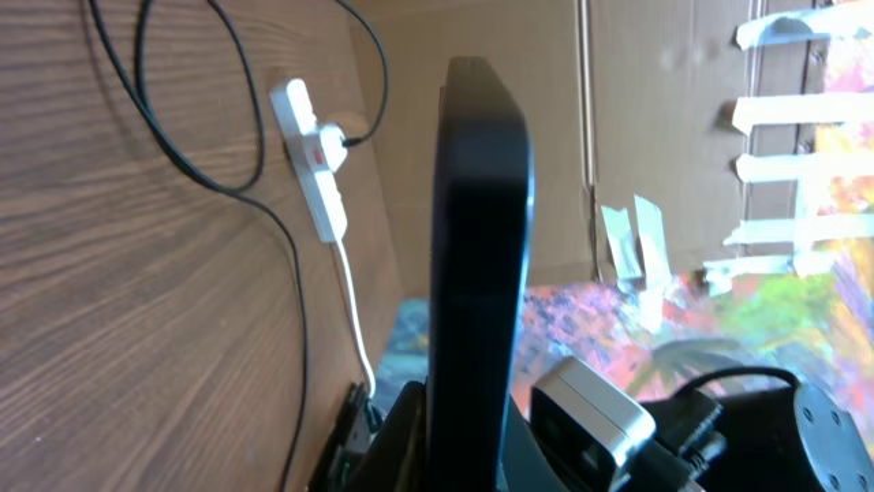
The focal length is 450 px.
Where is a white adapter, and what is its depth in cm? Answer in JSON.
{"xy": [314, 142], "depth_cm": 51.6}
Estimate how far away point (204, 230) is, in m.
0.363
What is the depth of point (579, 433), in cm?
16.2
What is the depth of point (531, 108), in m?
0.878
